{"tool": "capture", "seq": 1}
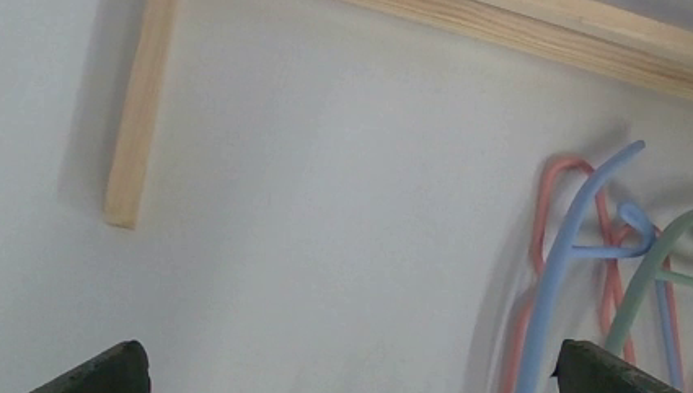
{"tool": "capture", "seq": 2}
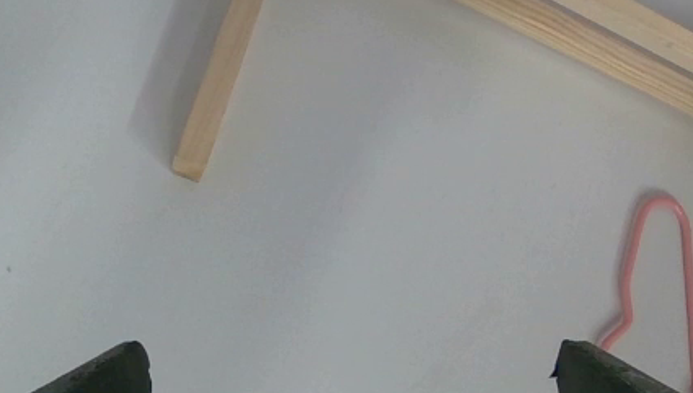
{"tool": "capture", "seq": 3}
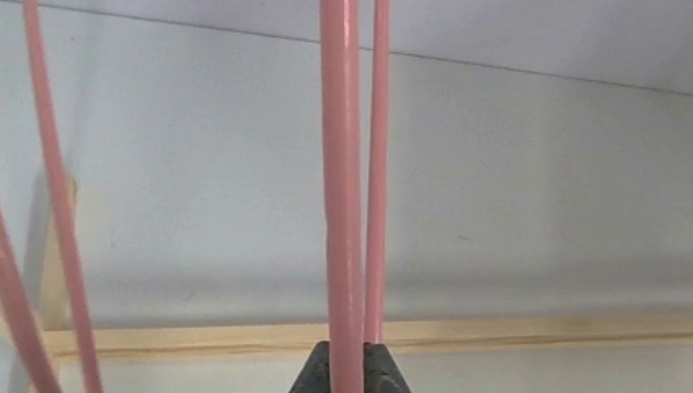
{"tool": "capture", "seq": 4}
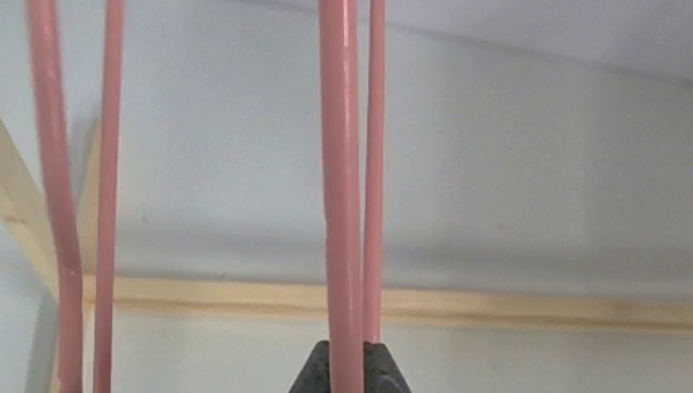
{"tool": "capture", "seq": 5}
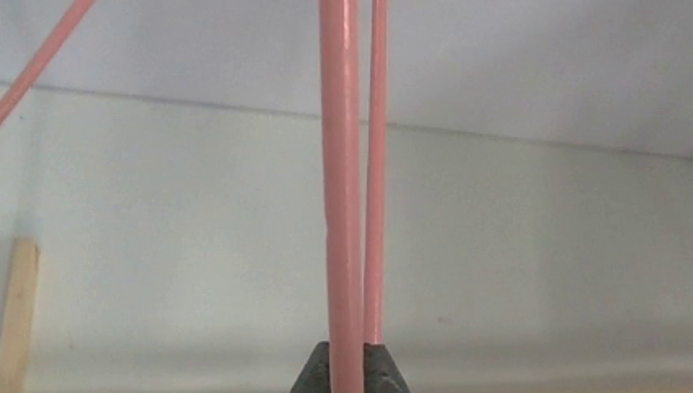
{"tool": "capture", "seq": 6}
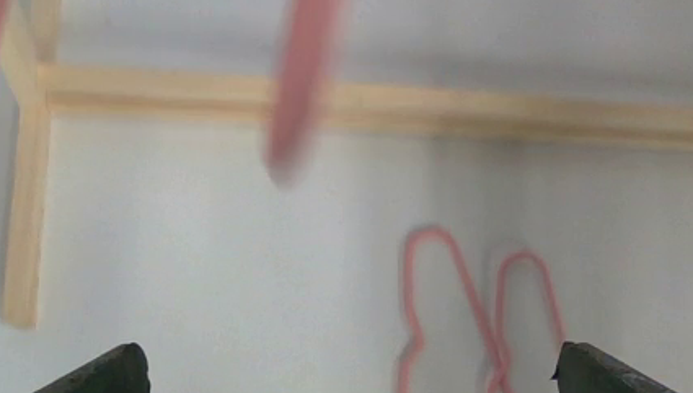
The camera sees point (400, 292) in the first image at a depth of 331mm.
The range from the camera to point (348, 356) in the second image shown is 293mm.
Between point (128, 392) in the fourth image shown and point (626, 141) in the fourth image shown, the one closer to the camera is point (128, 392) in the fourth image shown.
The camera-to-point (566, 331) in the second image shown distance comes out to 331mm.
